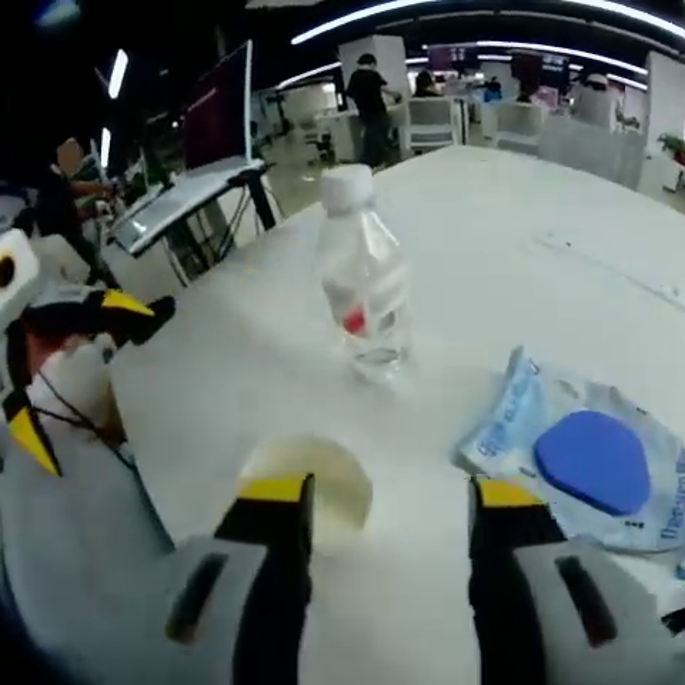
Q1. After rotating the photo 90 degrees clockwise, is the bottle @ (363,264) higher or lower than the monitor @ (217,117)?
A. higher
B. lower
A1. B.

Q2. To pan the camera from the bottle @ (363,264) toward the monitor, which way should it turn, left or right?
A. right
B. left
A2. B.

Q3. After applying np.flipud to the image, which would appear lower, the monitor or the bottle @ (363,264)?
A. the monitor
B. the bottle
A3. A.

